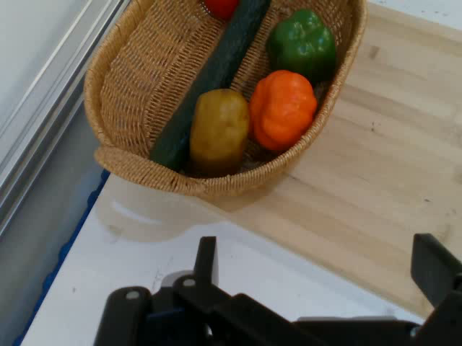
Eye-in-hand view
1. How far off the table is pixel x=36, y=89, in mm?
Roughly 0 mm
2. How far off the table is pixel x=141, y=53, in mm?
Roughly 49 mm
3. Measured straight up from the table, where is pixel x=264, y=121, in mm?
Roughly 69 mm
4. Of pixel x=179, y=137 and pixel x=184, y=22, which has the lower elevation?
Pixel x=184, y=22
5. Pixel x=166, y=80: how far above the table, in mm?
Roughly 22 mm
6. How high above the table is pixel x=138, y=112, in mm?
Roughly 22 mm
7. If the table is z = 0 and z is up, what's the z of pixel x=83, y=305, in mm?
Roughly 0 mm
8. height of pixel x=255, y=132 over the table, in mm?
Roughly 52 mm
